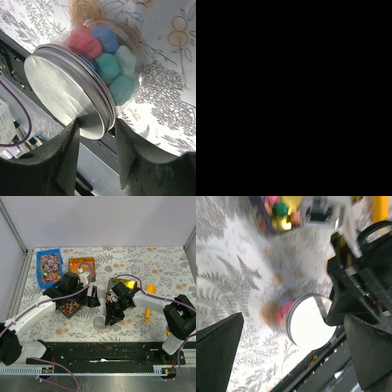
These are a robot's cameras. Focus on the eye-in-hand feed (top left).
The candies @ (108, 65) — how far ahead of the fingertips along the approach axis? ~14 mm
